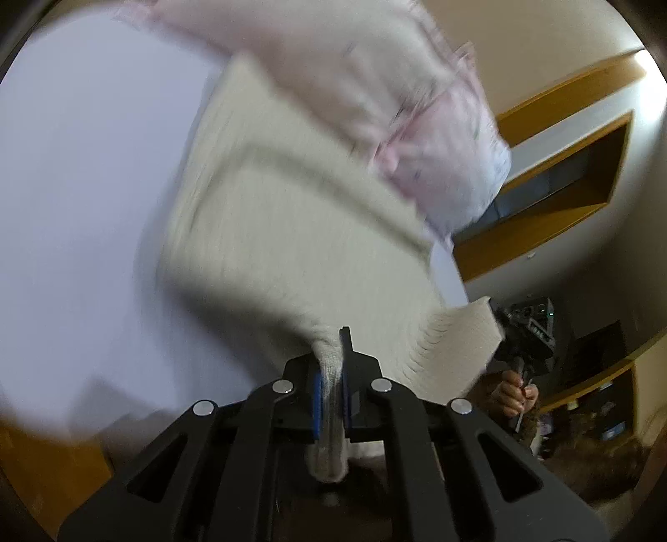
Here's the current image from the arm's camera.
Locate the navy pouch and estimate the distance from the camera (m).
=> I don't see a navy pouch.
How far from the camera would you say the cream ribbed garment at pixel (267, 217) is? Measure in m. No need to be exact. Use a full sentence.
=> In this image, the depth of the cream ribbed garment at pixel (267, 217) is roughly 0.19 m.
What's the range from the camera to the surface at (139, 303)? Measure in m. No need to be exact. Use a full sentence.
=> Along the camera's viewing axis, the surface at (139, 303) is 0.11 m out.
